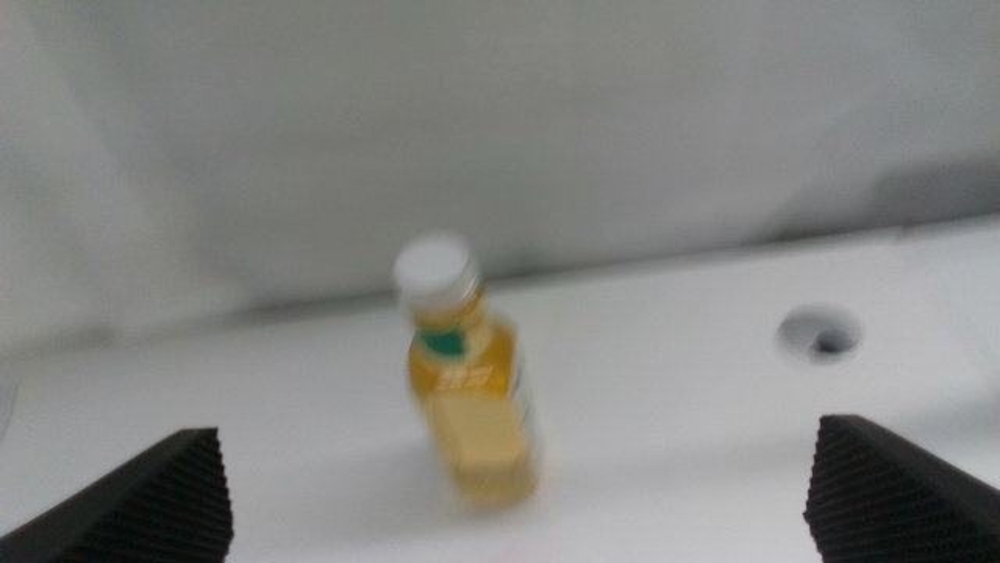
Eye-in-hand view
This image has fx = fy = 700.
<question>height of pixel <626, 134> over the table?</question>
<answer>Its height is 10.7 centimetres.</answer>
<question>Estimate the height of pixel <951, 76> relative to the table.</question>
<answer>It's 9.9 centimetres up.</answer>
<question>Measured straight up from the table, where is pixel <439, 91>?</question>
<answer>It's 17.5 centimetres up.</answer>
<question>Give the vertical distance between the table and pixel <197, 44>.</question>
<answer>Its height is 24.1 centimetres.</answer>
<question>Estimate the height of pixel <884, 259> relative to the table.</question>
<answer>Its height is 0.0 centimetres.</answer>
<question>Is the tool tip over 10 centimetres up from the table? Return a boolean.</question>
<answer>True</answer>
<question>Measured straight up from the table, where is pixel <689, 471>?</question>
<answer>Its height is 0.0 centimetres.</answer>
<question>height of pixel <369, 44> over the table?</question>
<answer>Its height is 21.8 centimetres.</answer>
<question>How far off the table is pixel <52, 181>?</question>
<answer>Its height is 16.5 centimetres.</answer>
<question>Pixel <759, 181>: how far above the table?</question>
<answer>Its height is 3.4 centimetres.</answer>
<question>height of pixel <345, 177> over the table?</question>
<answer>It's 11.8 centimetres up.</answer>
